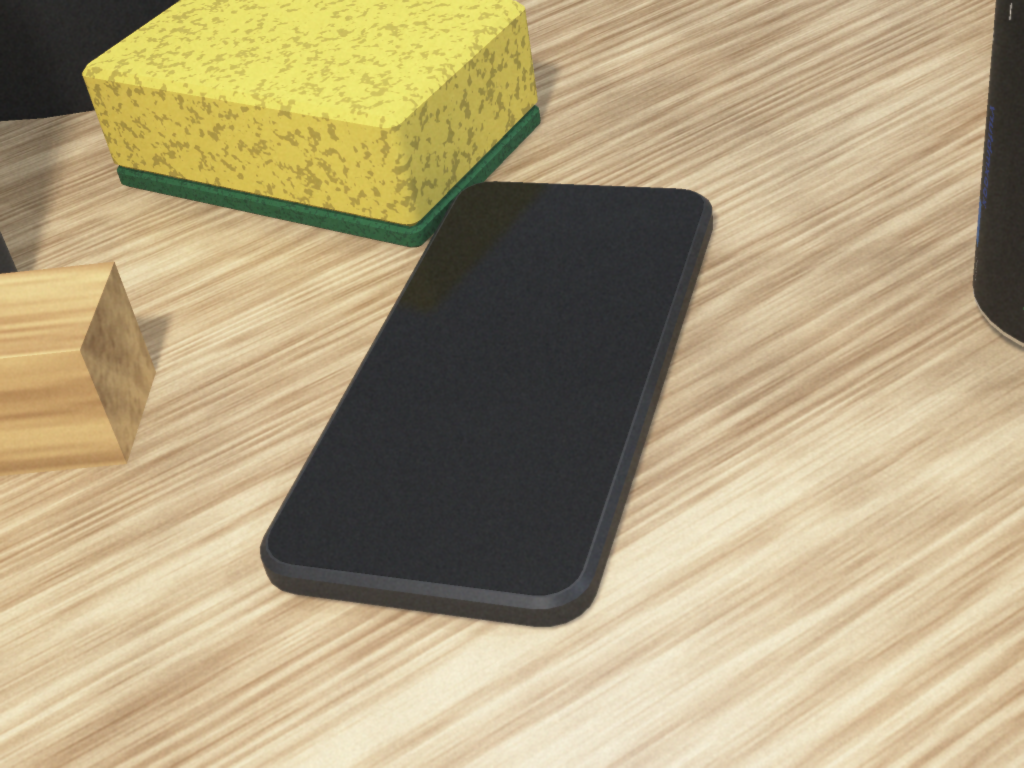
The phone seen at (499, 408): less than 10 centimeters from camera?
no
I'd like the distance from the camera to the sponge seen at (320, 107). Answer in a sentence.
The camera is 36.1 centimeters from the sponge seen at (320, 107).
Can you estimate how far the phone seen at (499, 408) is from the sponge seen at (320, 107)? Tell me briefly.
About 10.2 centimeters, straight-line.
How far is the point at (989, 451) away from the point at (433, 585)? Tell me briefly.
Around 11.5 centimeters.
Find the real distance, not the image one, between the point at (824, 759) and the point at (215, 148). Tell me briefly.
23.6 centimeters
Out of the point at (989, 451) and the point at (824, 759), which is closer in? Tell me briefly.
The point at (824, 759), I think.
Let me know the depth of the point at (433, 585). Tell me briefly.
Roughly 27.2 centimeters.
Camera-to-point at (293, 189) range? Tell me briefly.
38.3 centimeters, roughly.
